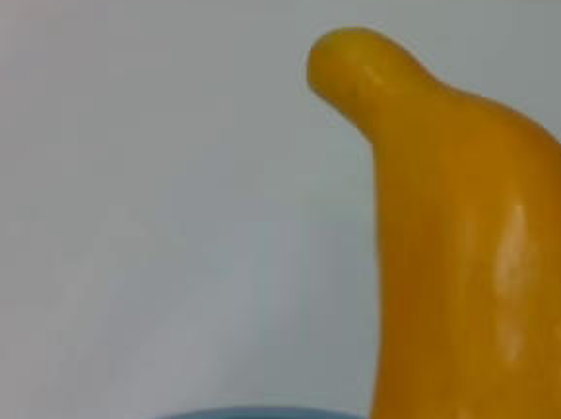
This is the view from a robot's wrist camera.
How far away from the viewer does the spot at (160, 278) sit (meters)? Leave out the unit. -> 0.400
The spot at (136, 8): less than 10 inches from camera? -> no
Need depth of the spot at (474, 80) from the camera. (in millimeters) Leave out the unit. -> 449
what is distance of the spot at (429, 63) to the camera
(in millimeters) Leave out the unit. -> 464
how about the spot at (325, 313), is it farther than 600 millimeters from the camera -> no
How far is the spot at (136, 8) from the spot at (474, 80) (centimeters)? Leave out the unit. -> 17.7
